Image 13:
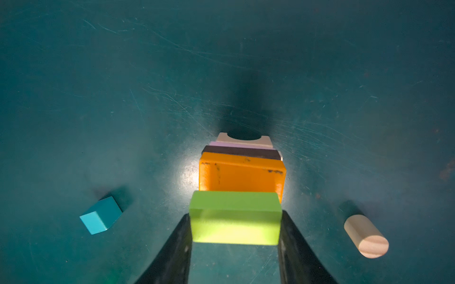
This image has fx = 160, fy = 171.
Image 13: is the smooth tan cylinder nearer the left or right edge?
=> Right
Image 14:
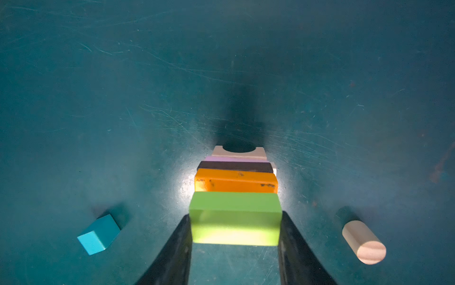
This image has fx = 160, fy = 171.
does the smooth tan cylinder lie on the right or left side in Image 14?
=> Right
